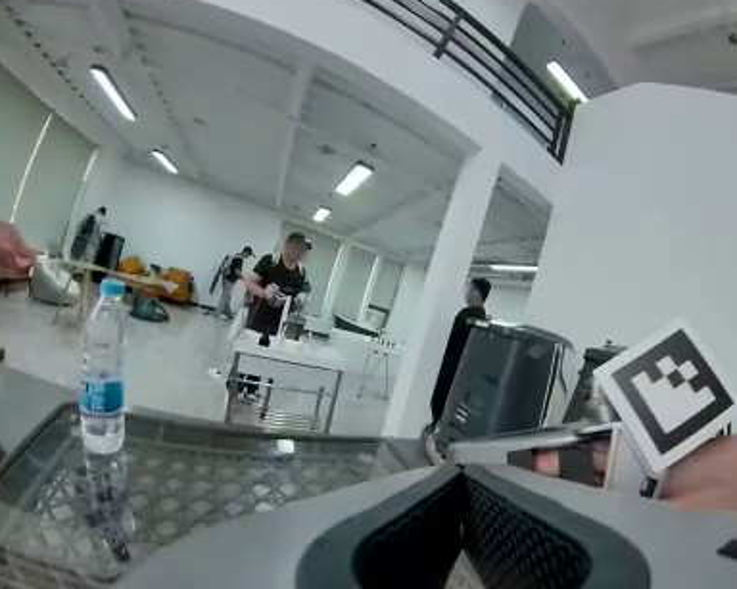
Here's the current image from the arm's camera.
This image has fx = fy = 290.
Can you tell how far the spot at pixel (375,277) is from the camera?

Approximately 554.5 centimetres.

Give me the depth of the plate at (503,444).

The camera is 14.9 centimetres from the plate at (503,444).

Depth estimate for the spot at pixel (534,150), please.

Approximately 206.8 centimetres.

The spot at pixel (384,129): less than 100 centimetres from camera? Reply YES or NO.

NO

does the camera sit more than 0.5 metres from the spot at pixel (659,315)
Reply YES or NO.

YES

